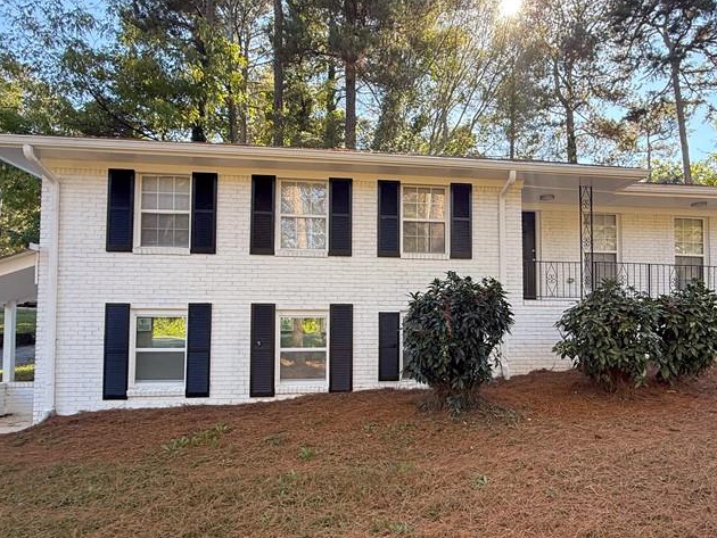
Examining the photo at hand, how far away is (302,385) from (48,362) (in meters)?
3.81

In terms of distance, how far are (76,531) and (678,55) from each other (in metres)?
21.1

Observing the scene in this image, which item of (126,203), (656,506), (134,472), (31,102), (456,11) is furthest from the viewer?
(456,11)

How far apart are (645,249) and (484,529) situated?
8.96 meters

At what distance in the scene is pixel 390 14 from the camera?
46.9 feet

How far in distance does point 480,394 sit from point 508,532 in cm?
343

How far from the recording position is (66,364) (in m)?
7.83

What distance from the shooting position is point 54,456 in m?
5.85

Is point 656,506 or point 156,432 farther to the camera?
point 156,432

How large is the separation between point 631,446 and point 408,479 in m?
2.37

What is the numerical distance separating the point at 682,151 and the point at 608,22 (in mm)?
5644

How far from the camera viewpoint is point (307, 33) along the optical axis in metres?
15.1

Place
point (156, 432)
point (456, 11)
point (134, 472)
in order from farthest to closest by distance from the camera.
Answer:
point (456, 11)
point (156, 432)
point (134, 472)

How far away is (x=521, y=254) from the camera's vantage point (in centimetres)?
834

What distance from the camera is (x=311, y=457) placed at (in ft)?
16.1

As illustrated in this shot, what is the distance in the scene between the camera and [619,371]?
5857mm

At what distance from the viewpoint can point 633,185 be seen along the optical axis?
8452mm

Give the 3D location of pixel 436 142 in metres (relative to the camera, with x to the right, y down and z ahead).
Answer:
(3.00, -4.53, 16.95)

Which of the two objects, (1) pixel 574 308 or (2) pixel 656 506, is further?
(1) pixel 574 308

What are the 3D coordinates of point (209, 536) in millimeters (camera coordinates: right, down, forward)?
(-1067, 1999, 3476)

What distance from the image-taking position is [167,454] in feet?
18.0

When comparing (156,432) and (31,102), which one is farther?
(31,102)

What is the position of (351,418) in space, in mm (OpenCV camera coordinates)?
(-50, 2038, 6171)
